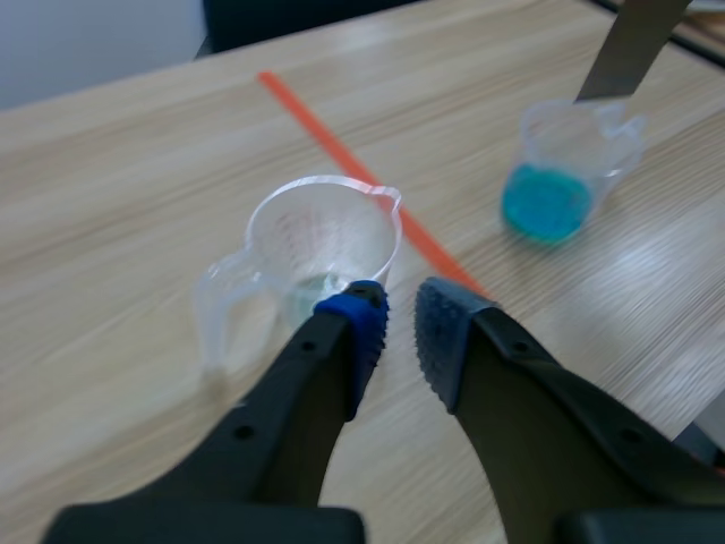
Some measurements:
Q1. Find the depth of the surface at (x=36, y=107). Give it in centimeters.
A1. About 45.9 centimeters

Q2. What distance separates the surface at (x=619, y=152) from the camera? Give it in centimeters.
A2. About 35.3 centimeters

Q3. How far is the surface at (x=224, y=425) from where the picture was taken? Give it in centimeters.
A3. About 8.4 centimeters

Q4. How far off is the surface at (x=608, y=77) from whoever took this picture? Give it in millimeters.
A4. About 291 millimeters

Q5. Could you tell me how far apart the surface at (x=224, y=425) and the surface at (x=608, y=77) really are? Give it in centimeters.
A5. About 32.2 centimeters

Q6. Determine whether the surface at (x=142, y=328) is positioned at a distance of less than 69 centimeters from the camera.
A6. Yes

